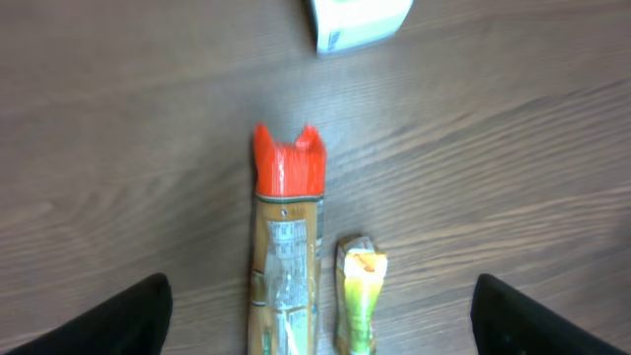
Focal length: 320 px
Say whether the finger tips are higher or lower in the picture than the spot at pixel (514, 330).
Higher
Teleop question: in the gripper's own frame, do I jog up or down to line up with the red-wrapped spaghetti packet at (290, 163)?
Down
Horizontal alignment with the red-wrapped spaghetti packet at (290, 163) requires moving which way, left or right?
Left
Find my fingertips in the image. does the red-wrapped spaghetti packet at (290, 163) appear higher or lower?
Higher
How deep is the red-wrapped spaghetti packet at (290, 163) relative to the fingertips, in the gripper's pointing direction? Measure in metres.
0.19 m
